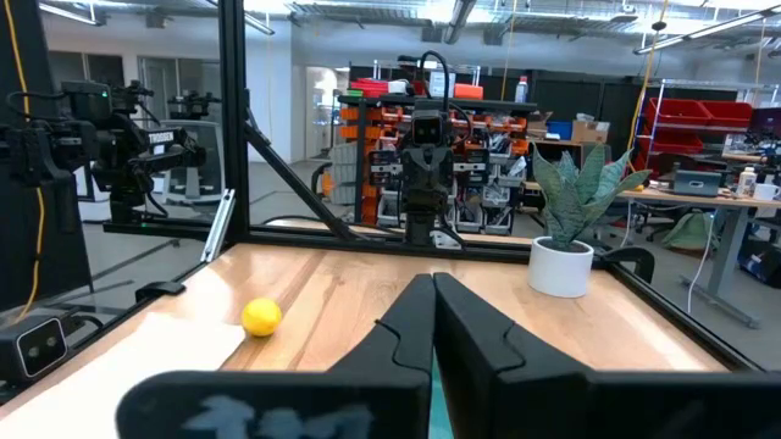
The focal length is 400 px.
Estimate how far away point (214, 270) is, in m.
0.621
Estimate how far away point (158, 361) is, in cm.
38.6
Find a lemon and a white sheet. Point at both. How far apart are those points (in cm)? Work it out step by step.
Lemon: pixel (261, 315), depth ≈ 44.7 cm
White sheet: pixel (175, 343), depth ≈ 41.7 cm
Offset in the image plane ≈ 8.6 cm
Depth offset = 44.7 - 41.7 = 3.0 cm
Straight-line distance = √(offset in the image plane² + depth offset²) = √(8.6² + 3.0²) = 9.1 cm
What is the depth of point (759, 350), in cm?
206.1
